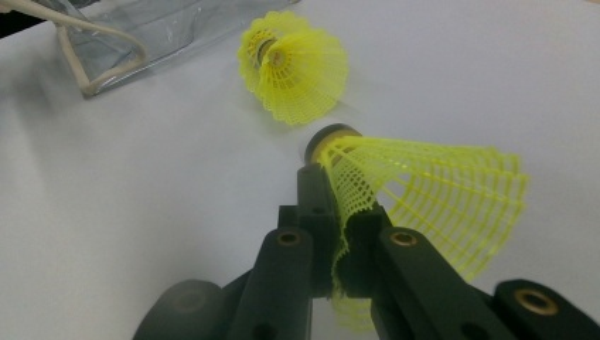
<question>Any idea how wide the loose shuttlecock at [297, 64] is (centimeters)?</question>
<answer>~8.2 centimeters</answer>
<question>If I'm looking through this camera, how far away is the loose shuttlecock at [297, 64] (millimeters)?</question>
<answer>~235 millimeters</answer>
